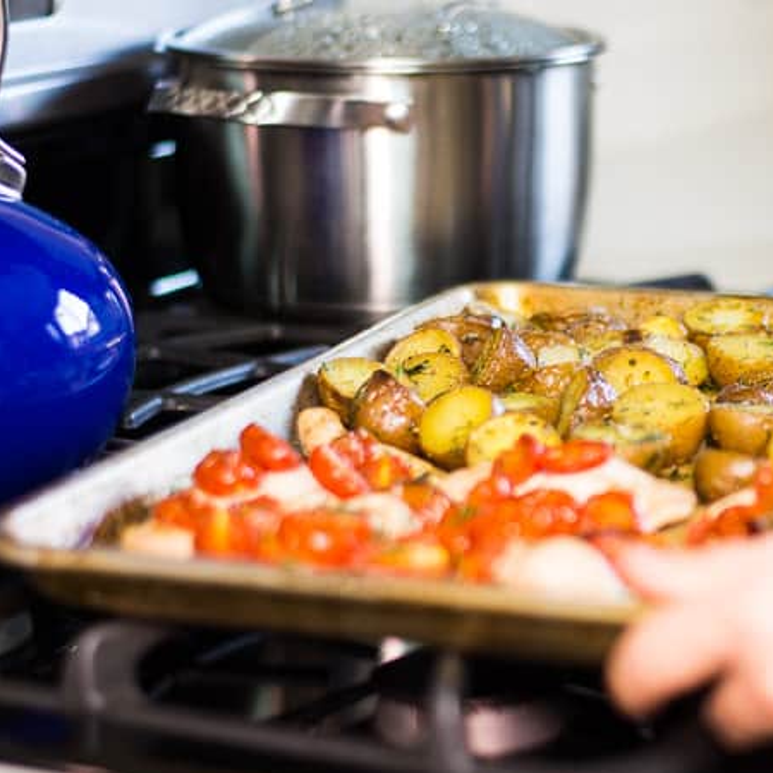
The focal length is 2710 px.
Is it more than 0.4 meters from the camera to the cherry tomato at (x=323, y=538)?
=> yes
